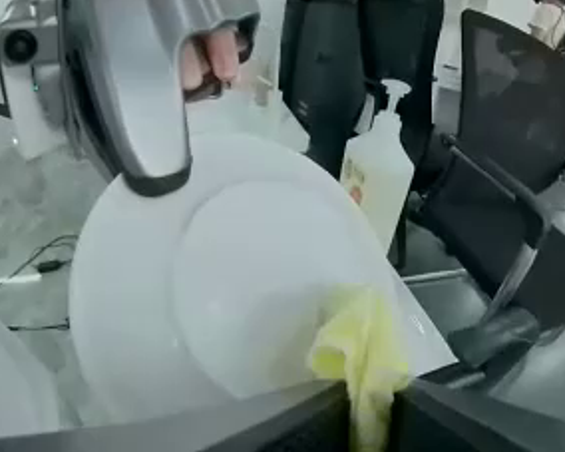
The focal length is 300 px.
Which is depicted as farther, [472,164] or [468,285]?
[468,285]

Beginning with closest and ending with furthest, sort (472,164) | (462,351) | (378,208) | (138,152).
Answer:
(138,152) → (462,351) → (378,208) → (472,164)

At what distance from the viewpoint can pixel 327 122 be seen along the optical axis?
142.3 centimetres

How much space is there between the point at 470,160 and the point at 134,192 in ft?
2.103

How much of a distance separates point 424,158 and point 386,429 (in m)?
0.967

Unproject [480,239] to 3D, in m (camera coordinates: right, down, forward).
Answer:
(0.476, 0.034, 0.622)

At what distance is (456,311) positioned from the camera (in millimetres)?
1006

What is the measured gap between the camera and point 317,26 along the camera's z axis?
1337 mm

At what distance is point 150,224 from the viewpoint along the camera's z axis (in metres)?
0.107

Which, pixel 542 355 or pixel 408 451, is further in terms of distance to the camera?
pixel 542 355

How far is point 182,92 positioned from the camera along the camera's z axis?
0.343ft

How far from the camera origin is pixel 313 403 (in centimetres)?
8.2

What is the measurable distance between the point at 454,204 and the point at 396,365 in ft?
2.602

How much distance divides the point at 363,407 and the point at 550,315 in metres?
0.632

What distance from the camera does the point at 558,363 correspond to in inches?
31.52

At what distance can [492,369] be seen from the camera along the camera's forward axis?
208 mm

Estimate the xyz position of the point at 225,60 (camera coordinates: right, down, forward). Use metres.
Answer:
(-0.029, -0.075, 0.133)

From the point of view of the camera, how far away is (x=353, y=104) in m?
1.246

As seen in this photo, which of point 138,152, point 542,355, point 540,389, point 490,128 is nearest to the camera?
point 138,152

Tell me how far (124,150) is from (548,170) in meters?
1.072

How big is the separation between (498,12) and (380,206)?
10.754 ft

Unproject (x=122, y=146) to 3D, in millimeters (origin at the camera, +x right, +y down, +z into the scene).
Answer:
(-53, -26, 98)
